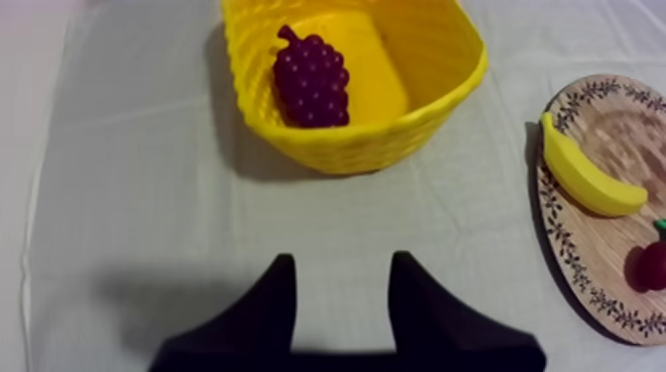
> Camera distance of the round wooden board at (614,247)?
12.5 inches
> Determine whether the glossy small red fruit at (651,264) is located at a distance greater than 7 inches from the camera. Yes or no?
yes
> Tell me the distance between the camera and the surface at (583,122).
14.2 inches
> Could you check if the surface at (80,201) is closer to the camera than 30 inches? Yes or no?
yes
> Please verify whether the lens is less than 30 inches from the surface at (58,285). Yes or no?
yes
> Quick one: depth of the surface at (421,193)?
13.7 inches
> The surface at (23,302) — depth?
12.6 inches
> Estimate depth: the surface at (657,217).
12.7 inches
